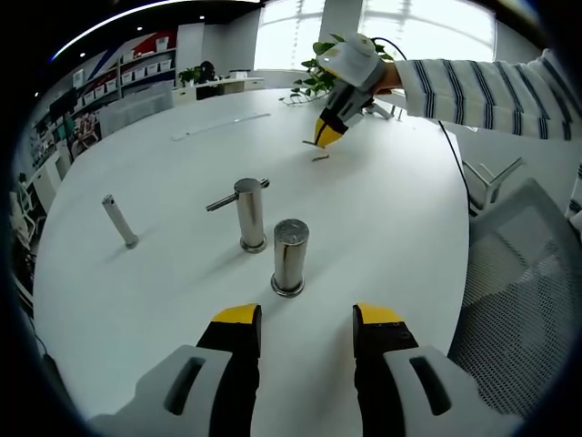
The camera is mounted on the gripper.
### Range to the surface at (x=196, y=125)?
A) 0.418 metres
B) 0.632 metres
A

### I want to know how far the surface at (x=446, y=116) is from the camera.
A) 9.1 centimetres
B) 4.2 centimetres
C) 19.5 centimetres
C

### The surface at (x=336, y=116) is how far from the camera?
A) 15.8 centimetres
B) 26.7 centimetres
B

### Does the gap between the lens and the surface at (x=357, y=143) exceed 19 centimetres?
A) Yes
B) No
A

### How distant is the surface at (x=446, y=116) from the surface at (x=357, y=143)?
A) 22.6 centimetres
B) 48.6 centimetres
A

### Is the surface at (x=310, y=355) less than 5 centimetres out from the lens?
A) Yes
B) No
B

